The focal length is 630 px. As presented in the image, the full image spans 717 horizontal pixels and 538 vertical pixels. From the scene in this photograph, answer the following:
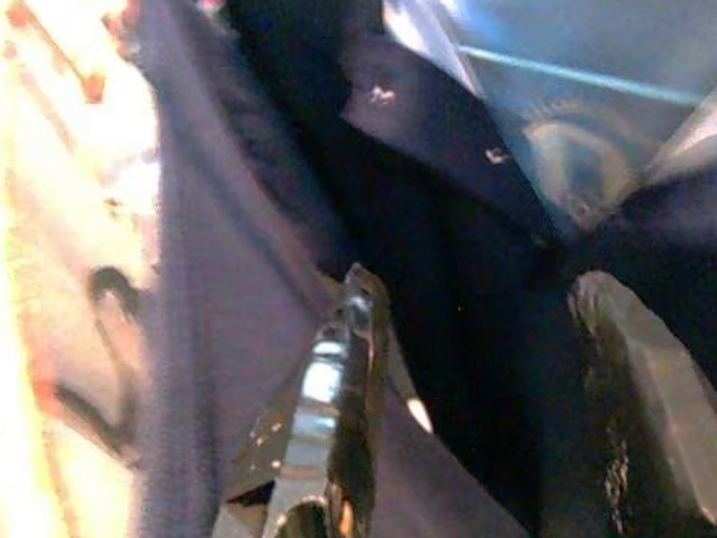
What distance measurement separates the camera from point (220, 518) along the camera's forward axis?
0.219 ft

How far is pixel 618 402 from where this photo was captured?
7.9 cm

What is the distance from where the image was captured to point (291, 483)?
6.8 cm

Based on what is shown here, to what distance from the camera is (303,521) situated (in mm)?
67

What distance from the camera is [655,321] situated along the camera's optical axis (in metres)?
0.08

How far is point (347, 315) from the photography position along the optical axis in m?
0.09

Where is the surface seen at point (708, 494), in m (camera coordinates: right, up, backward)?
(0.036, -0.023, -0.062)

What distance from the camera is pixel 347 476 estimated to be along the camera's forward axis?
7.3 cm

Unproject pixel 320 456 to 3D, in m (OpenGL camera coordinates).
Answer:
(-0.004, -0.021, -0.071)

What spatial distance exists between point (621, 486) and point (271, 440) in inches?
1.72

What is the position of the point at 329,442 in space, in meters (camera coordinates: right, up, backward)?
(-0.003, -0.020, -0.072)

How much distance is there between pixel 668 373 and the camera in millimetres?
74

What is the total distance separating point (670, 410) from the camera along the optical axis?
7.0cm
